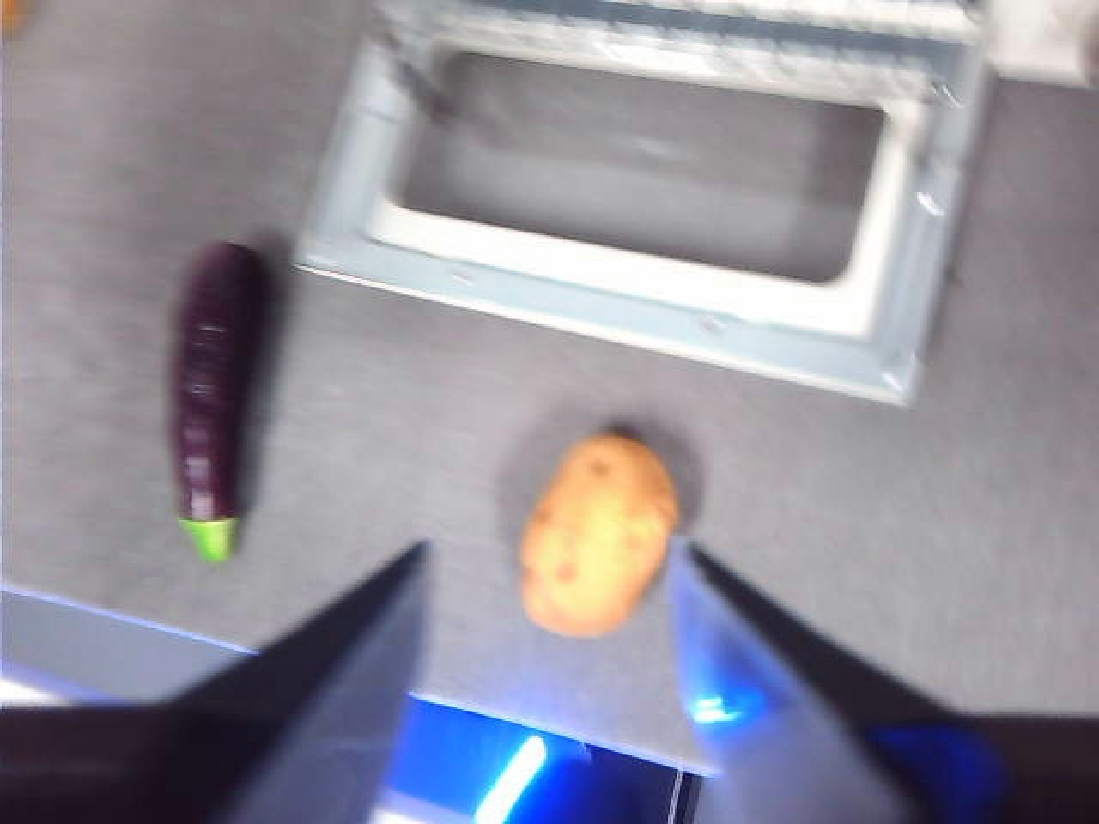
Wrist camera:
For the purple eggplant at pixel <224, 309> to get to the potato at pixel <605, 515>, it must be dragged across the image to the right.
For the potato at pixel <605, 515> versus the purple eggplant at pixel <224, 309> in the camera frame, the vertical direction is down.
